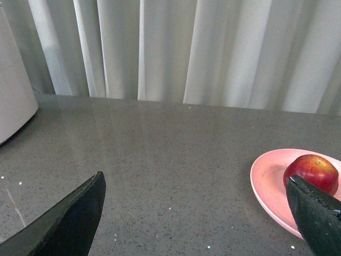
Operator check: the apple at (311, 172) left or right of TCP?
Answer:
Right
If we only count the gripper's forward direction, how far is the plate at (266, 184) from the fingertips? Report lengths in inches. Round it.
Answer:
10 inches
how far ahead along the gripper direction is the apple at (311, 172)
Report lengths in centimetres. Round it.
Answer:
21 centimetres
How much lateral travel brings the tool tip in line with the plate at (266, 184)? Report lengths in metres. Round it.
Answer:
0.17 metres right
